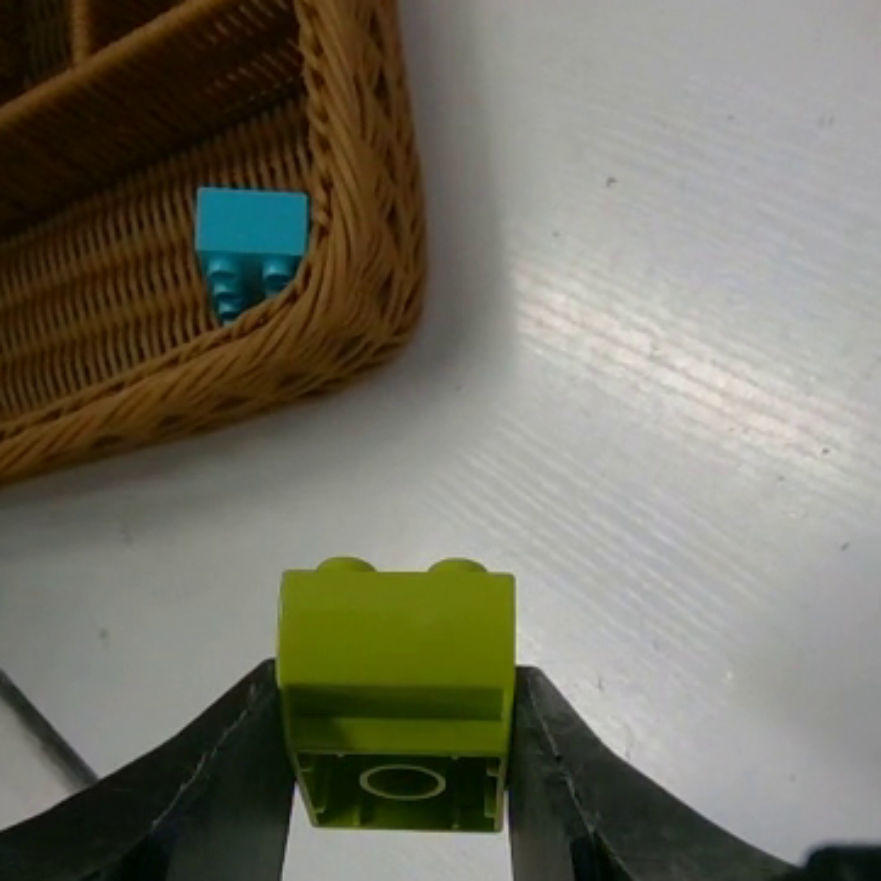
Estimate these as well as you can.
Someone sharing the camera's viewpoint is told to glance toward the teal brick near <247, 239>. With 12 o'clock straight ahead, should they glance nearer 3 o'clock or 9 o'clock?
9 o'clock.
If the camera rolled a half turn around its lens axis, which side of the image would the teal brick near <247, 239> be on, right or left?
Right.
